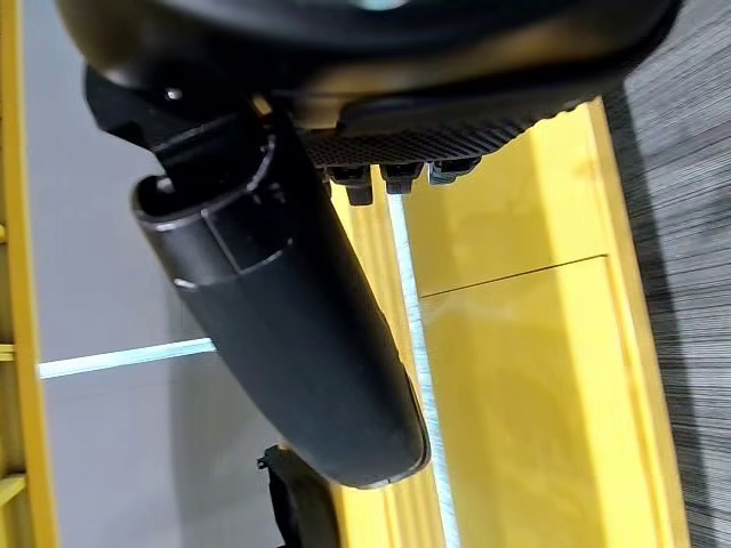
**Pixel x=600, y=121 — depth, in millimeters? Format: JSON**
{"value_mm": 513}

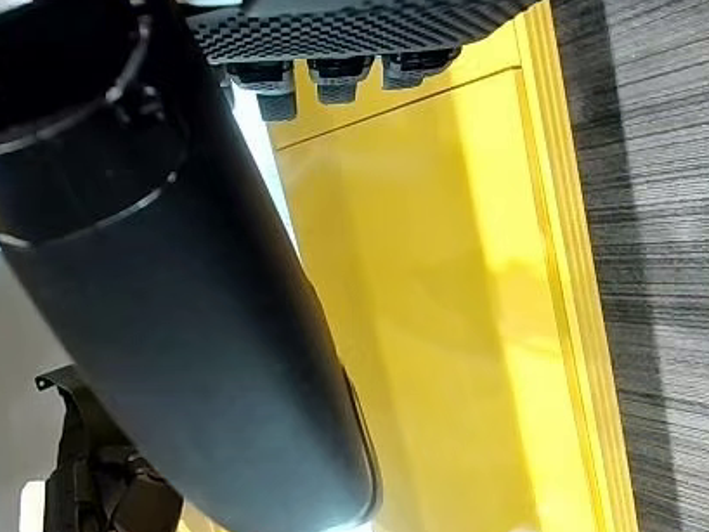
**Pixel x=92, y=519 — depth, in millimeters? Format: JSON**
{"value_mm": 317}

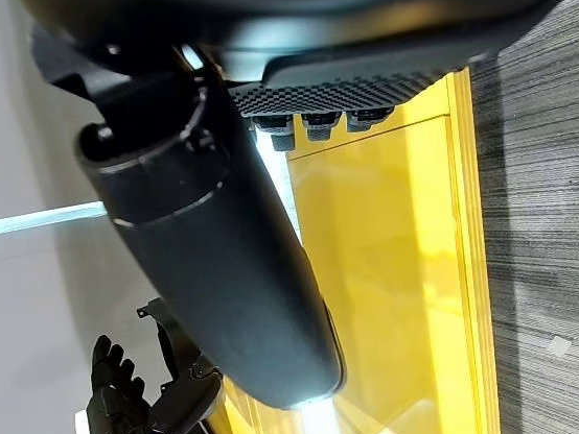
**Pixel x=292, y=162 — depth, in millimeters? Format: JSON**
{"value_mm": 819}

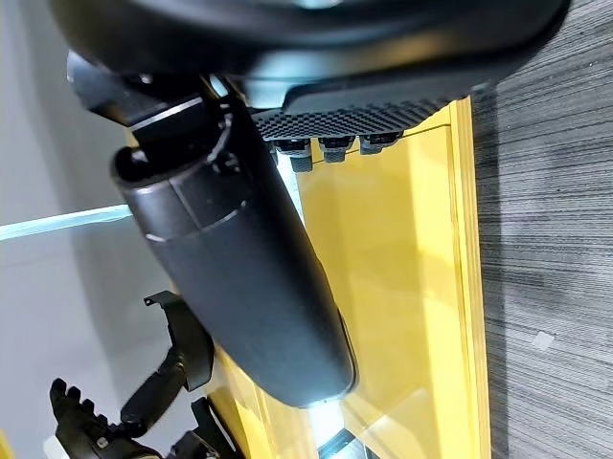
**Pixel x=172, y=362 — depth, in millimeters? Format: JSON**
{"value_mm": 390}

